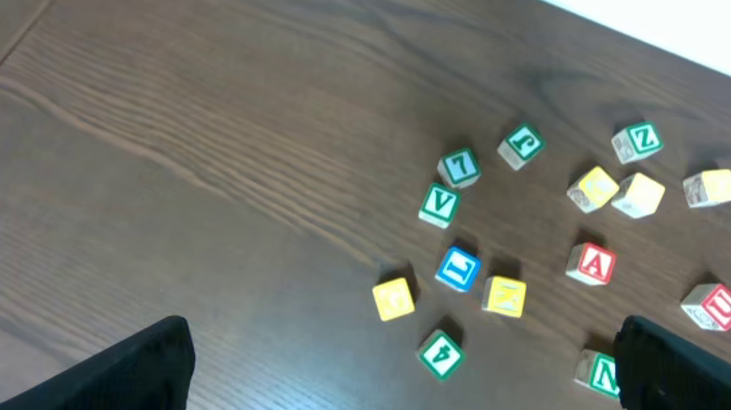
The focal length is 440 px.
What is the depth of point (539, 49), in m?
0.482
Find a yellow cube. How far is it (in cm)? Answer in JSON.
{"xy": [392, 295], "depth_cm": 38.1}
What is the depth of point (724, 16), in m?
0.424
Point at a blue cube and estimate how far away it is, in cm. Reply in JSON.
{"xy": [461, 265], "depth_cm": 38.9}
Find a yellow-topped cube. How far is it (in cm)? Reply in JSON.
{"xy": [593, 191], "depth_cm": 41.0}
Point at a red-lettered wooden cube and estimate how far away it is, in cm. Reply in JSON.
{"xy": [712, 307], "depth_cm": 38.6}
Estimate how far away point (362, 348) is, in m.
0.398
